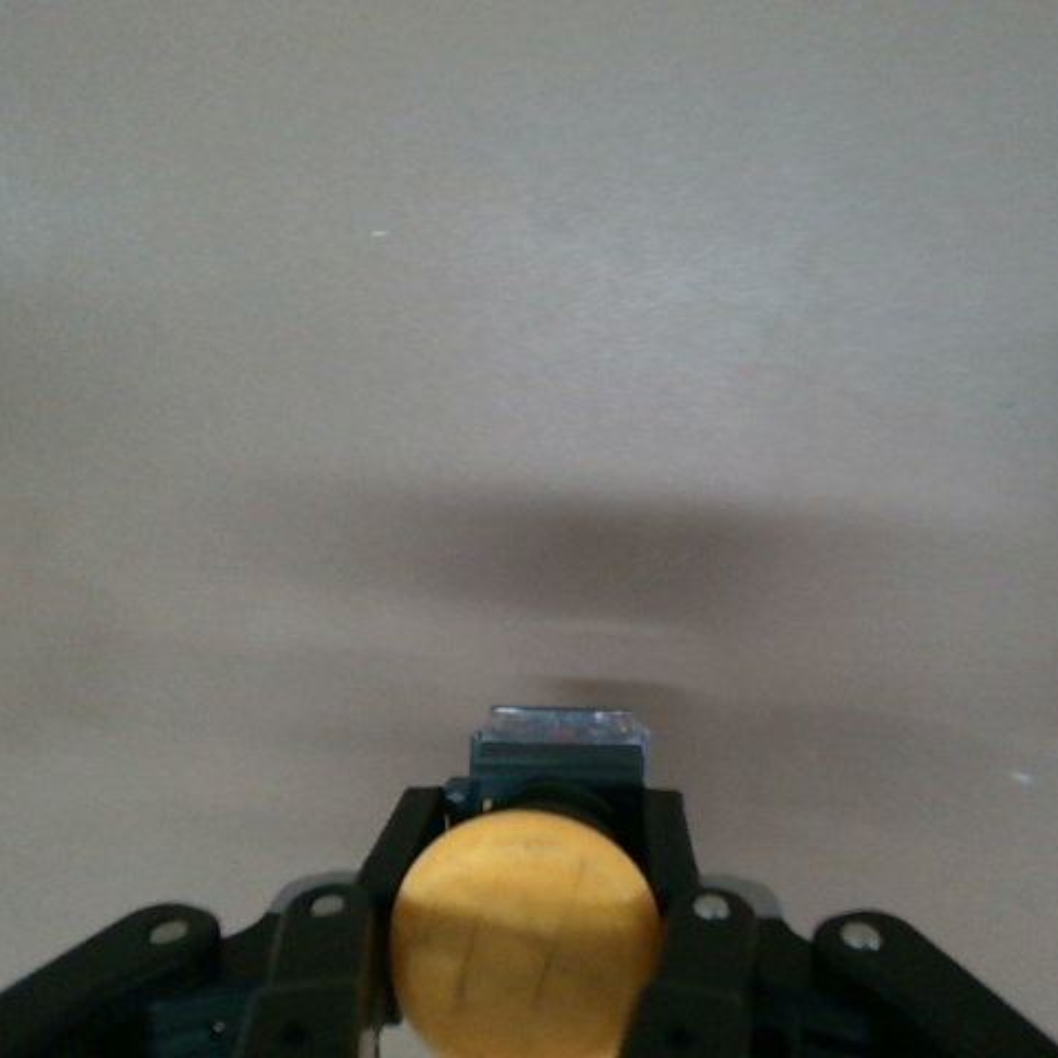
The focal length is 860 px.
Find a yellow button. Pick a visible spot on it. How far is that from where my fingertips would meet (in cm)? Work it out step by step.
Where the fingertips would meet: pixel (546, 843), depth ≈ 16.4 cm
Yellow button: pixel (525, 924), depth ≈ 11.4 cm
Forward = object depth - fingertip depth = 11.4 - 16.4 = -5.0 cm
Right of the fingertips ≈ 0.0 cm
Down from the fingertips ≈ -0.7 cm
Straight-line distance = √(forward² + right² + down²) = √((-5.0)² + 0.0² + (-0.7)²) = 5.0 cm
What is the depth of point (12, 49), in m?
0.23
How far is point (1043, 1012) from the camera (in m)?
0.25
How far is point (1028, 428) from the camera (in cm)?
22.9
